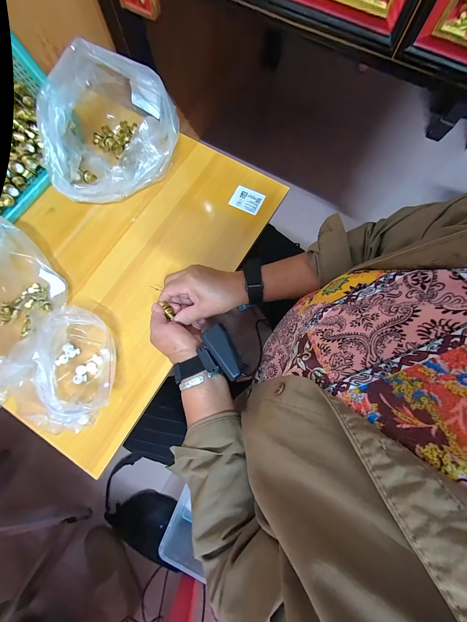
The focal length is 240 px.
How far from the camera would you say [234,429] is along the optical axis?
0.924ft

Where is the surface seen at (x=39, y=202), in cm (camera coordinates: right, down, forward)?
(-38.1, -21.3, 46.2)

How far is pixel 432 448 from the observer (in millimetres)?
125

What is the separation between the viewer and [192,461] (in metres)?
0.262

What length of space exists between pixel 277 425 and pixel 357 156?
49.15 inches

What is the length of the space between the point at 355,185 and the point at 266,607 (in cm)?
142.3

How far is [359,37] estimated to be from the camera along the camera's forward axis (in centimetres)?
35.3

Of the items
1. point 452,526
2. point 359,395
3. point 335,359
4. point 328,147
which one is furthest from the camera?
point 328,147

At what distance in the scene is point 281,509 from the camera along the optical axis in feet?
0.515

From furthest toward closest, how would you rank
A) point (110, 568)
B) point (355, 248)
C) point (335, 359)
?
point (110, 568) → point (355, 248) → point (335, 359)

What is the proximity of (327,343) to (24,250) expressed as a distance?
0.482 meters

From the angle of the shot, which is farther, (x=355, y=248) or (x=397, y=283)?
(x=355, y=248)

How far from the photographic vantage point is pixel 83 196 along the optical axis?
43.2 centimetres

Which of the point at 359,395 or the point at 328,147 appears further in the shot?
the point at 328,147

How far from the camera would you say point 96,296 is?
41.6 cm

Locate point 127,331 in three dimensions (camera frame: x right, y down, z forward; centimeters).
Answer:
(-18.4, 3.6, 40.8)

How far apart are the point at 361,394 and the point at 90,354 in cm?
39.8

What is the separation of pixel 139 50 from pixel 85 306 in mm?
640

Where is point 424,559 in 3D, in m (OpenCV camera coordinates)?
(0.076, 0.099, 0.094)

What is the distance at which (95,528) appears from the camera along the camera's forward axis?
763 millimetres

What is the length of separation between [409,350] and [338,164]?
3.924ft

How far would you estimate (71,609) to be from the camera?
694 millimetres

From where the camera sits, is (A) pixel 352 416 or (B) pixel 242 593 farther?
(B) pixel 242 593
